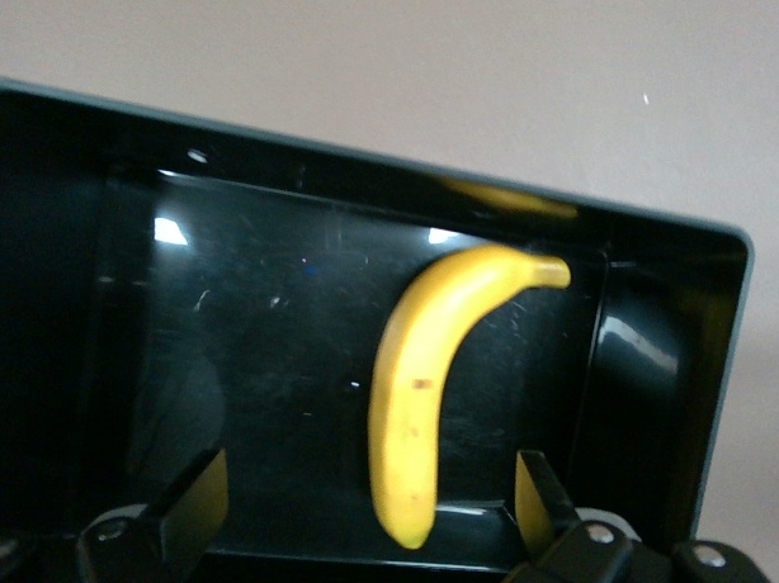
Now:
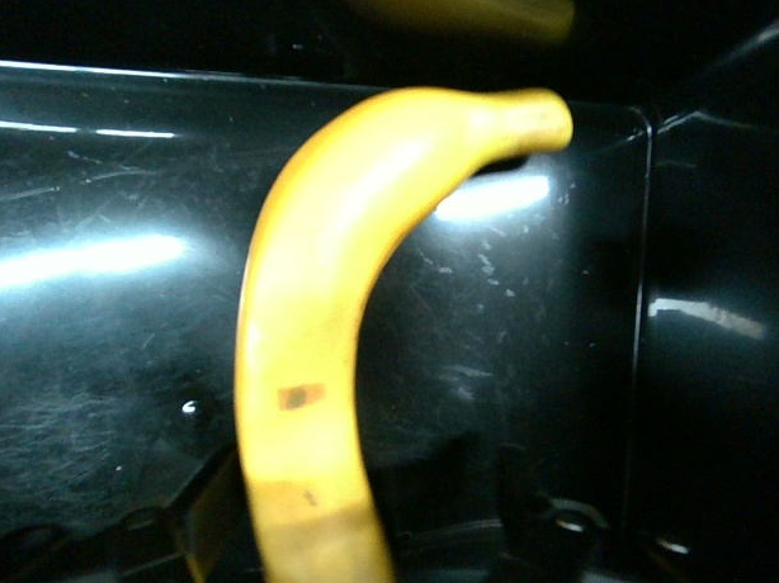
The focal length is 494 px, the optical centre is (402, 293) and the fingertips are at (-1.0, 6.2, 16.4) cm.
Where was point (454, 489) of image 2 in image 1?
[480, 442]
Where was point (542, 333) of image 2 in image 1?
[538, 365]
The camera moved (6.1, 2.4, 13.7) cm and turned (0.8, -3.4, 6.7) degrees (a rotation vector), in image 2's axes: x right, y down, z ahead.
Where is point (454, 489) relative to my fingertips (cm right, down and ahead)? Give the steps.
Match in image 1: (480, 442)
Lens distortion: small
Without the rotation = (480, 442) rotated by (-0.8, 3.4, -6.7) degrees = (528, 439)
Disparity in x = 528 - 454 = 74 px
Pixels from centre = 528 - 402 = 126 px
Depth = (focal length * move right - pixels from centre * move ahead) / disparity = (494 * 6.1 - 126 * 13.7) / 74 = (3013.4 - 1726.2) / 74 = 1287.2 / 74 = 17.4 cm
Right of the camera = (x - centre x) * depth / focal length = (454 - 402) * 17.4 / 494 = 1.8 cm
Down from the camera = (y - centre y) * depth / focal length = (489 - 293) * 17.4 / 494 = 6.9 cm
Offset = (right, down, depth) - fingertips = (1.8, 6.9, 17.4) - (-1.0, 6.2, 16.4) = (2.8, 0.7, 1.0) cm
Would the fingertips close on that exact spot? maybe
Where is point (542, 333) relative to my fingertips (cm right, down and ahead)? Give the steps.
Match in image 1: (538, 365)
Lens distortion: small
Without the rotation = (538, 365) rotated by (-0.8, 3.4, -6.7) degrees = (578, 355)
Disparity in x = 578 - 542 = 36 px
Pixels from centre = 578 - 402 = 176 px
Depth = (focal length * move right - pixels from centre * move ahead) / disparity = (494 * 6.1 - 176 * 13.7) / 36 = (3013.4 - 2411.2) / 36 = 602.2 / 36 = 16.7 cm
Right of the camera = (x - centre x) * depth / focal length = (542 - 402) * 16.7 / 494 = 4.7 cm
Down from the camera = (y - centre y) * depth / focal length = (333 - 293) * 16.7 / 494 = 1.4 cm
Offset = (right, down, depth) - fingertips = (4.7, 1.4, 16.7) - (-1.0, 6.2, 16.4) = (5.7, -4.8, 0.3) cm
Would the fingertips close on that exact spot? no
